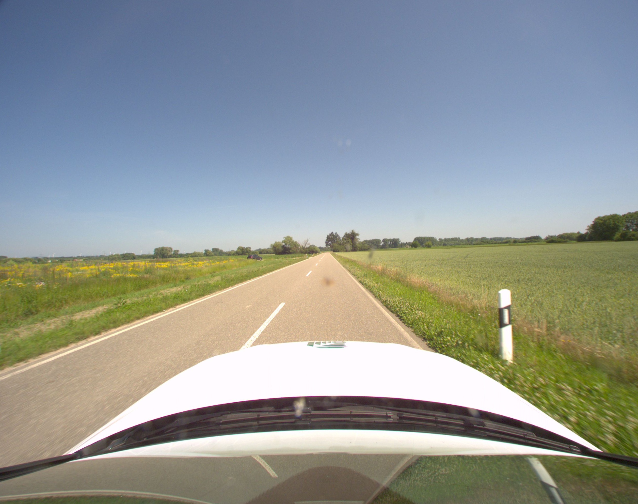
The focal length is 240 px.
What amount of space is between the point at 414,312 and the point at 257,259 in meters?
57.7

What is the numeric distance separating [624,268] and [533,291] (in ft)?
33.0

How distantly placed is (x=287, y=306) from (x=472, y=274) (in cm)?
1228

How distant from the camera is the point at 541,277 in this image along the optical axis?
11069 millimetres

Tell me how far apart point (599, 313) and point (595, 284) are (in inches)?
186

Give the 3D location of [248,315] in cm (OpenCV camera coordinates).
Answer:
(-184, 156, 587)

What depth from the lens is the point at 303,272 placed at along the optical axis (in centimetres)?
1789

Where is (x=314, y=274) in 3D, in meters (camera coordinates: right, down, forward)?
(-0.63, 1.59, 16.47)

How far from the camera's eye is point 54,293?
9.46 m

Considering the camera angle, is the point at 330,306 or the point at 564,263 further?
the point at 564,263

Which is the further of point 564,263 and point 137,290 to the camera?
point 564,263

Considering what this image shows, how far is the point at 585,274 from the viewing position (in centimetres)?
1221

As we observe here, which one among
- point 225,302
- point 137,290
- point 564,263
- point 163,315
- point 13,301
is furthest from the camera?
point 564,263

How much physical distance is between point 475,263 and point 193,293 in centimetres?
2305

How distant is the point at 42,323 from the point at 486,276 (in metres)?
18.2

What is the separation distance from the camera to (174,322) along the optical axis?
213 inches

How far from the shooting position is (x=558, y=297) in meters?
8.26

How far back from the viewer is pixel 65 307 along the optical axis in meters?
9.76

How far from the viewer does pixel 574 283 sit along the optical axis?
391 inches

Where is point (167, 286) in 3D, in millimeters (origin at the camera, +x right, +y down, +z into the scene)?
(-10253, 2338, 15672)

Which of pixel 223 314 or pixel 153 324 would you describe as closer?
pixel 153 324

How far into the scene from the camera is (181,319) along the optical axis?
566 centimetres

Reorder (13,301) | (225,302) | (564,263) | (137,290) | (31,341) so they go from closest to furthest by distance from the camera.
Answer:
1. (31,341)
2. (225,302)
3. (13,301)
4. (137,290)
5. (564,263)
